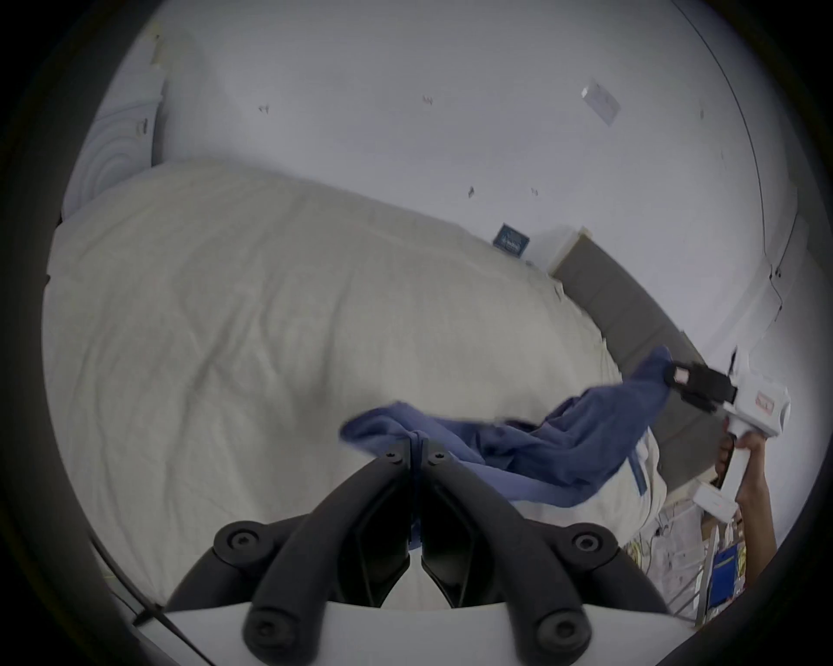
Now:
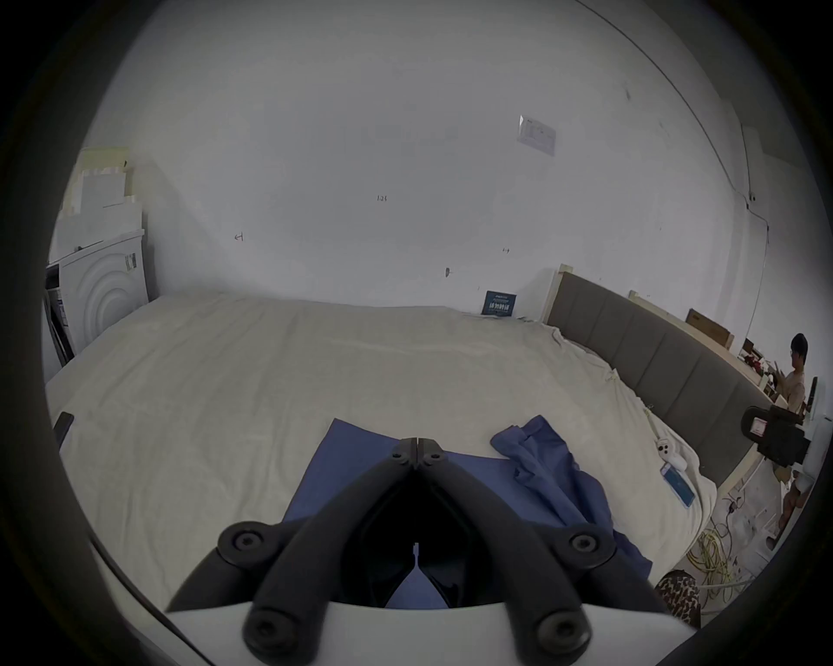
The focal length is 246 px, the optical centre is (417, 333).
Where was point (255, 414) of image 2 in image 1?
[247, 266]
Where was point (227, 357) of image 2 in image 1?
[227, 213]
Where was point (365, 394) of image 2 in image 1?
[369, 271]
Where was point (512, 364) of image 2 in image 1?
[515, 294]
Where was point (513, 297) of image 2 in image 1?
[526, 240]
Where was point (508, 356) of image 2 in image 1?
[512, 286]
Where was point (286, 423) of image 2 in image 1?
[281, 280]
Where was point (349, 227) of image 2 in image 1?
[386, 120]
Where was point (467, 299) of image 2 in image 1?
[482, 224]
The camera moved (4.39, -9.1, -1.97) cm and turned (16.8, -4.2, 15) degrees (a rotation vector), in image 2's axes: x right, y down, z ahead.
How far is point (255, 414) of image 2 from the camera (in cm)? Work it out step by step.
In image 1: (247, 266)
Lens distortion: too large to triangulate
Depth by eye ≈ 39.5 cm
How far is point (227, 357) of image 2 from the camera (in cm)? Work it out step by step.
In image 1: (227, 213)
Lens distortion: too large to triangulate
Depth by eye ≈ 51.9 cm
